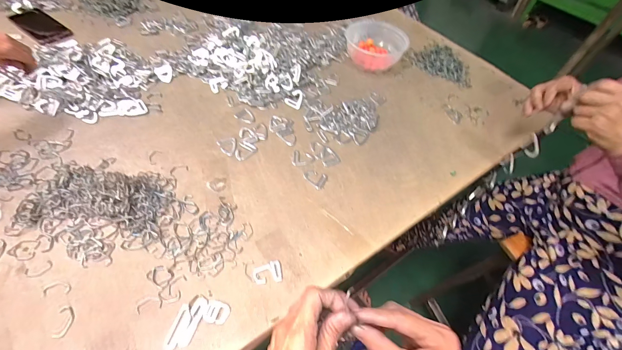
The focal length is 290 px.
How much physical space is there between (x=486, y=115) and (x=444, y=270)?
834 millimetres

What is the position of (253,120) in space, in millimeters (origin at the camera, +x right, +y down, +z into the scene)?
(-126, -119, 643)

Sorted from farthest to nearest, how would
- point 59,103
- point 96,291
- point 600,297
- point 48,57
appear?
point 48,57
point 59,103
point 600,297
point 96,291

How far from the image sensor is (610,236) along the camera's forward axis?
540mm

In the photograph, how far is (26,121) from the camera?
23.33 inches

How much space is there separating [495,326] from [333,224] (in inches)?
16.16

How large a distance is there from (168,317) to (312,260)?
0.708ft

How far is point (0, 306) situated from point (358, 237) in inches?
20.12

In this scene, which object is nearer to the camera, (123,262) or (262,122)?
(123,262)

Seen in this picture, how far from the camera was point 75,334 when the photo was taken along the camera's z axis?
378mm

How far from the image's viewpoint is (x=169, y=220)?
0.482 meters

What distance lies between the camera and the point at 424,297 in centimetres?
111.8

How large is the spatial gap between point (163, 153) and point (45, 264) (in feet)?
0.799

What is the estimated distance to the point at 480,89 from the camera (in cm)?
77.6

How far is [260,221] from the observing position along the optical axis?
0.496 meters

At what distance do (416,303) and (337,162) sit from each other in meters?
0.854

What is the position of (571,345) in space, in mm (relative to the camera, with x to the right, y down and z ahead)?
(478, 313, 537)

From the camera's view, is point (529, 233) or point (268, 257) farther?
point (529, 233)

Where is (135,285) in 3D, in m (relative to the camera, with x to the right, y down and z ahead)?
(-0.251, 0.158, 0.418)

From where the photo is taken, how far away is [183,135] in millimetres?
602

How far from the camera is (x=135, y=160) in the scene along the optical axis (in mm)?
552

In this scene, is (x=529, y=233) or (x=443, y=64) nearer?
(x=529, y=233)

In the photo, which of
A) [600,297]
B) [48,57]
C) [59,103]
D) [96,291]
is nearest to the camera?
[96,291]
